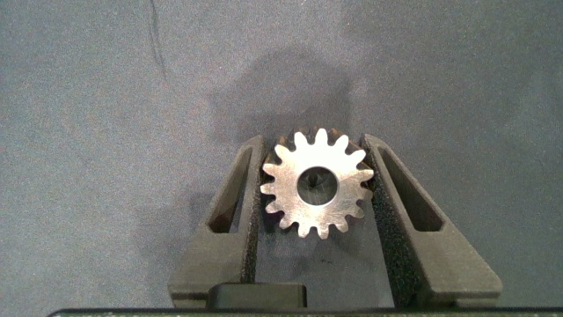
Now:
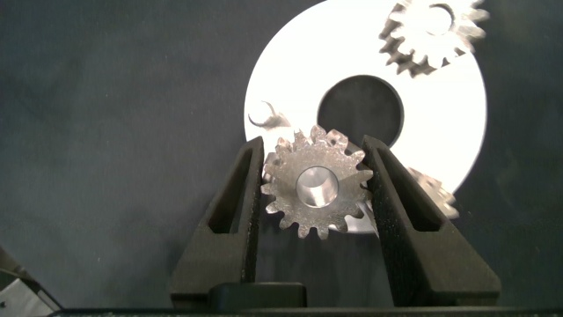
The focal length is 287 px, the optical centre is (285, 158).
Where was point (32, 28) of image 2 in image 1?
out of view
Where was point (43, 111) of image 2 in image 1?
out of view
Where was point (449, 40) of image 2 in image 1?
out of view
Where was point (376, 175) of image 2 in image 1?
on the gripper
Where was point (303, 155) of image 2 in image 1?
moved
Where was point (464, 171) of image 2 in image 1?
out of view
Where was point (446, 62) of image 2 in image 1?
out of view
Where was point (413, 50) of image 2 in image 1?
out of view
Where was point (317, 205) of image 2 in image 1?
moved
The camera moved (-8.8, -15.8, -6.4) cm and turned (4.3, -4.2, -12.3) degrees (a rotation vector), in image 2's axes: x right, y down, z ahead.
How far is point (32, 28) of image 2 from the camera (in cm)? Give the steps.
Match in image 1: out of view, so can't triangulate
Estimated depth: about 19.5 cm
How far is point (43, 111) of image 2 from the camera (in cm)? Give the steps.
Match in image 1: out of view, so can't triangulate
Estimated depth: about 20.2 cm
